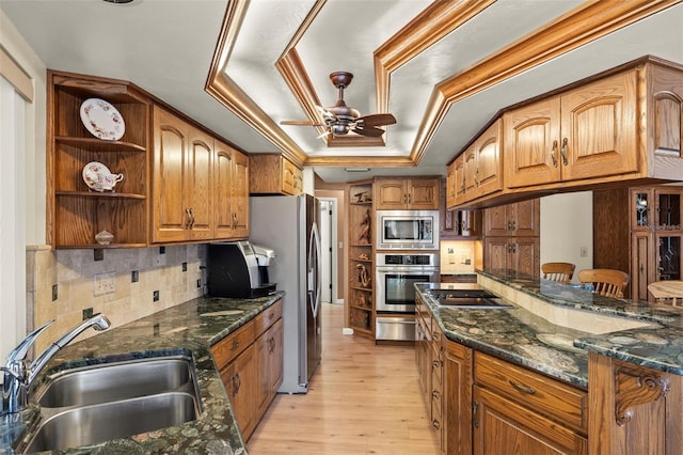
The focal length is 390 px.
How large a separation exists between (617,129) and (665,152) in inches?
7.8

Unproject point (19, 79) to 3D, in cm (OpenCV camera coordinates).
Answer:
(-125, -57, 153)

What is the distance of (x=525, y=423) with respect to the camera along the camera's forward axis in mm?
1620

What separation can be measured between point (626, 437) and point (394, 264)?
3.78m

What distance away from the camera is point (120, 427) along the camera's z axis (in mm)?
1471

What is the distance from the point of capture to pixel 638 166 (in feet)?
5.23

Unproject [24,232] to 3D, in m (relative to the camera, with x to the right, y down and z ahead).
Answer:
(-1.30, 0.02, 1.61)

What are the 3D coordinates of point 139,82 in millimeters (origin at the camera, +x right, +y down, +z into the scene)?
(-981, -702, 1906)

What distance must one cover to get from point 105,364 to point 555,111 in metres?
2.41

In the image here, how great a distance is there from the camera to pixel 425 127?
3021 mm

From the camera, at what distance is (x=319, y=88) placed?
2.61 meters

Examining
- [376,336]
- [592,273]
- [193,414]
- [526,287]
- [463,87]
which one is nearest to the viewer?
[193,414]

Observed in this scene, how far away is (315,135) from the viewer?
3.44 meters

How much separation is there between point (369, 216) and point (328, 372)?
2.19 metres

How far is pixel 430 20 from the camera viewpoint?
1.63 metres

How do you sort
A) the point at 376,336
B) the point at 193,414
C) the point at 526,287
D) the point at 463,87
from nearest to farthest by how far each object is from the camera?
the point at 193,414, the point at 463,87, the point at 526,287, the point at 376,336

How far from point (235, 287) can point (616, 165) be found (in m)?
2.67

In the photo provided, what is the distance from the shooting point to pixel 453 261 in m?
5.20

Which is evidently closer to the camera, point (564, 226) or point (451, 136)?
point (451, 136)

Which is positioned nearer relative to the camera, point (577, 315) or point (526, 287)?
point (577, 315)

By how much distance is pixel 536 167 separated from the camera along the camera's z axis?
6.87 feet

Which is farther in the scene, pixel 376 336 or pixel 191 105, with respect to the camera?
pixel 376 336

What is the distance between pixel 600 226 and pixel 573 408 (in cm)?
435
